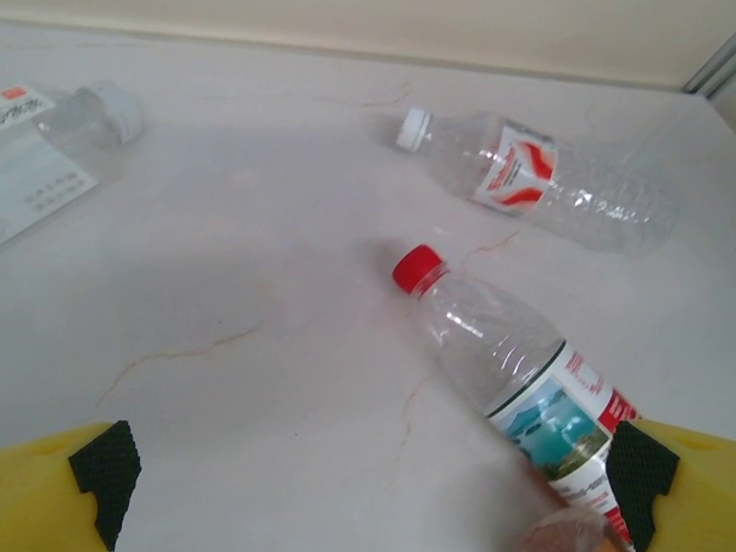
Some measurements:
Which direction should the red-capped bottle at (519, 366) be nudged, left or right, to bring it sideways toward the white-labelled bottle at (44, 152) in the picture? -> left
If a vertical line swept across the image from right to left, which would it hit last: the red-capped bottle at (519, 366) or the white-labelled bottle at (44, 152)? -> the white-labelled bottle
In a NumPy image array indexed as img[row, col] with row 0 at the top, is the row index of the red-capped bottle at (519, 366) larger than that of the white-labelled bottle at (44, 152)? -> yes
